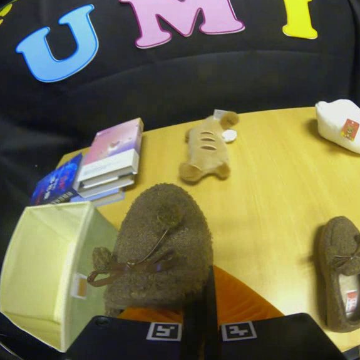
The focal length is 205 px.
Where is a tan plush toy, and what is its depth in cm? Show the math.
Pixel: (206, 148)
Edges: (187, 143), (227, 150)
Apparent span = √((227 - 187)² + (150 - 143)²) = 41 px
Physical span ≈ 9.8 cm
Distance from the camera = focal length × physical span / apparent span = 205 × 9.8 / 41 = 49.0 cm
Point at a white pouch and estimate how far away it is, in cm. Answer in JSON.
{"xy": [347, 126], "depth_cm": 37.1}
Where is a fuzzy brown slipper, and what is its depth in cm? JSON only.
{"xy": [163, 246], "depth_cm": 12.5}
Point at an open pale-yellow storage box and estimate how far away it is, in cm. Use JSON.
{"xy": [43, 268], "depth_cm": 29.9}
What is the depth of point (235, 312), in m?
0.078
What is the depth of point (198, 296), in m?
0.097
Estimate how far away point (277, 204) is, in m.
0.392
